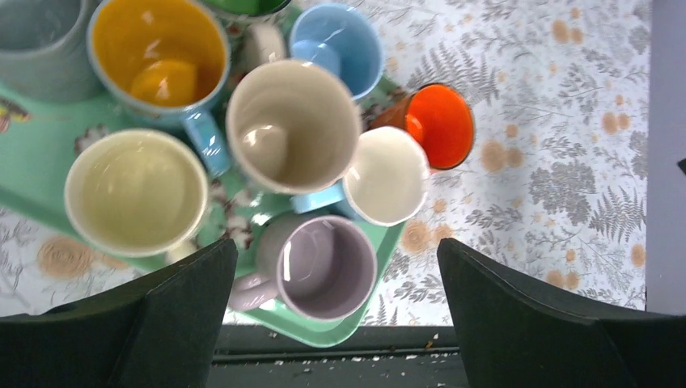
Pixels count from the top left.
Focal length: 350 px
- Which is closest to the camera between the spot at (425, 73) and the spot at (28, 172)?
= spot at (28, 172)
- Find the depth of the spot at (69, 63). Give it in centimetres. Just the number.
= 25
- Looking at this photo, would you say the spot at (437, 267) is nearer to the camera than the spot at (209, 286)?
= no
